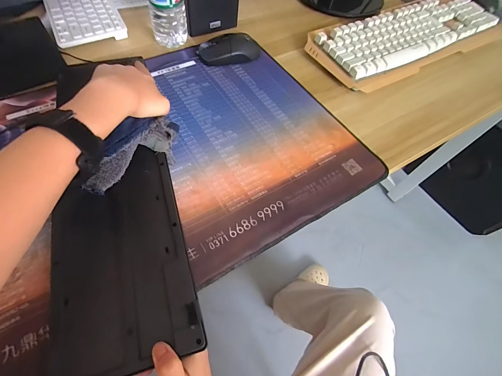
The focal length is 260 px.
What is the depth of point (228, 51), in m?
0.46
